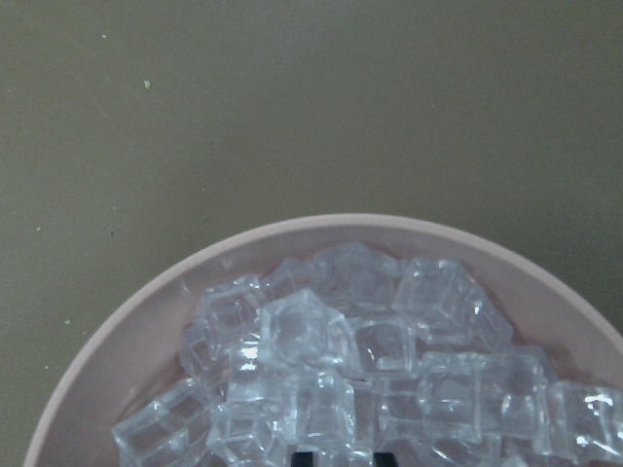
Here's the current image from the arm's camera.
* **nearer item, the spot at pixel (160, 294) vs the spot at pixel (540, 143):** spot at pixel (160, 294)
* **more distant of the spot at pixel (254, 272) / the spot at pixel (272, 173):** spot at pixel (272, 173)
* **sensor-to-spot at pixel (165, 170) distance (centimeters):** 23.4
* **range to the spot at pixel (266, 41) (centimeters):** 23.6
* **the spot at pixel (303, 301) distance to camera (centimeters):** 16.5
